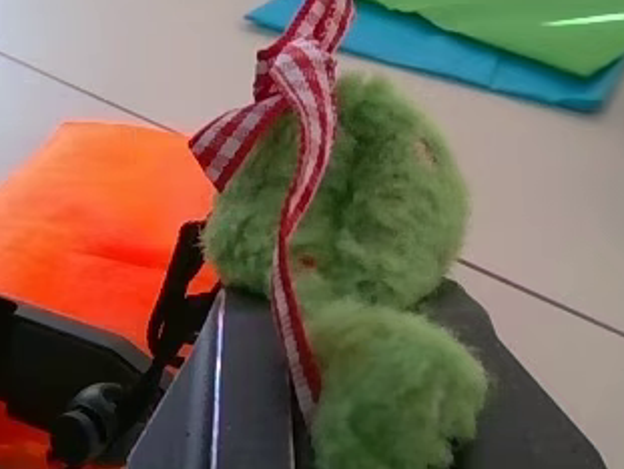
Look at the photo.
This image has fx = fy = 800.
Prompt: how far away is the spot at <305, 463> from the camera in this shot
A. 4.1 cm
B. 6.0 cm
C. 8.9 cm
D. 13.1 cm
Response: B

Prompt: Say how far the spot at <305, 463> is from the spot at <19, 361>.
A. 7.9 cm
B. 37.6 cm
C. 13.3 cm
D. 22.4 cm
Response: C

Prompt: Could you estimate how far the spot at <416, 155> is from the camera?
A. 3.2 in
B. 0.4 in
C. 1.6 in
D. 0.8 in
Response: A

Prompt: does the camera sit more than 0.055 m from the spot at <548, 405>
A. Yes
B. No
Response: A

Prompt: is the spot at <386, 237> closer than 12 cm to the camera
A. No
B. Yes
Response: B

